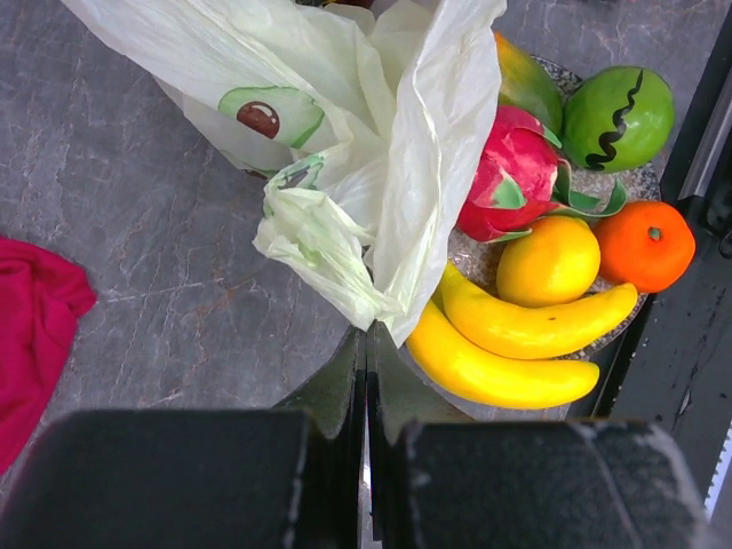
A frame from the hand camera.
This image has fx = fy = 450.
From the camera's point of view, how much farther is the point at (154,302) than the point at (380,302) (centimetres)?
18.5
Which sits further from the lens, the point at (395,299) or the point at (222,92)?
point at (222,92)
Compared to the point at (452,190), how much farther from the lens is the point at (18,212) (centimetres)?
14.5
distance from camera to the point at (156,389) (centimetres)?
32.7
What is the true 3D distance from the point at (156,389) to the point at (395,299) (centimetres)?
24.9
